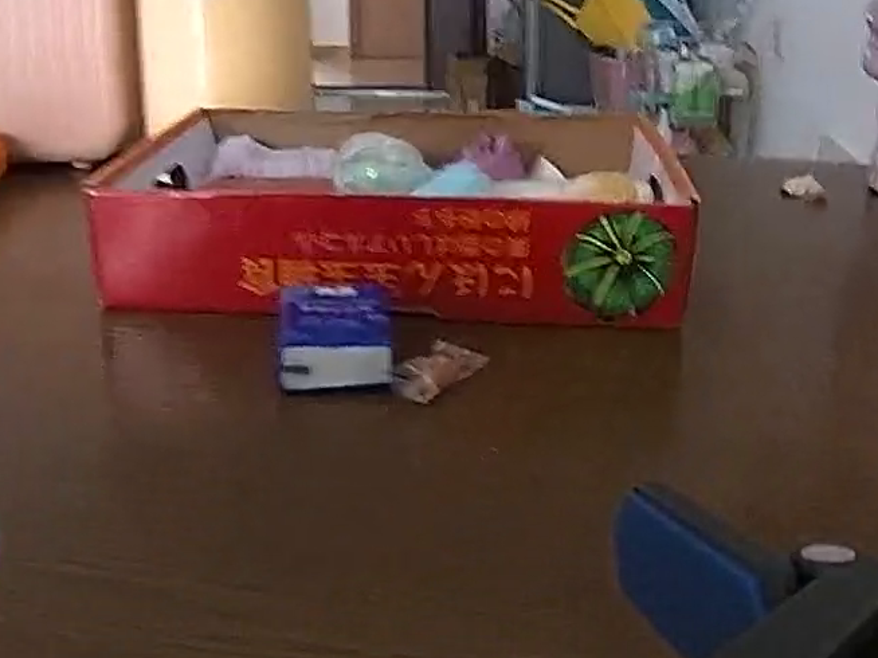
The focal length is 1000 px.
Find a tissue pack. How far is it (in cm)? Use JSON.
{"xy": [332, 339], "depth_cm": 45.3}
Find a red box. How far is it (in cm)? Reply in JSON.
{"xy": [385, 263], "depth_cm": 52.1}
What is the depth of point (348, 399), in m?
0.452
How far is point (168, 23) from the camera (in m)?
0.767
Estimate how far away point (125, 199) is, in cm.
53.5
